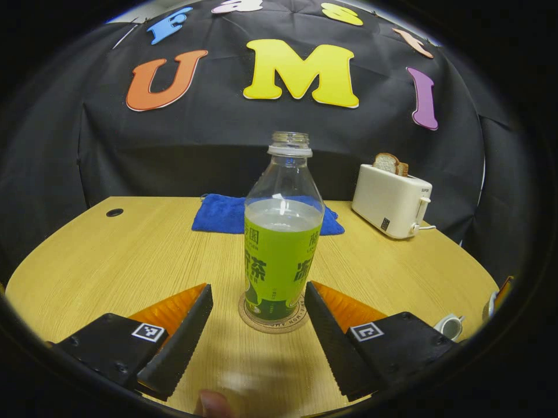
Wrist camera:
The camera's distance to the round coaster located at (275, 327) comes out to 15.6 cm.
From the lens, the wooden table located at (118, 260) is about 20.0 cm away.
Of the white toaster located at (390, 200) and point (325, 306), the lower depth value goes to point (325, 306).
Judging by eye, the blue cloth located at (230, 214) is 40.4 cm from the camera.
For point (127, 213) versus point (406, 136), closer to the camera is point (127, 213).
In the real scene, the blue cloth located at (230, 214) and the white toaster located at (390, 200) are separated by 35.9 cm, point to point.
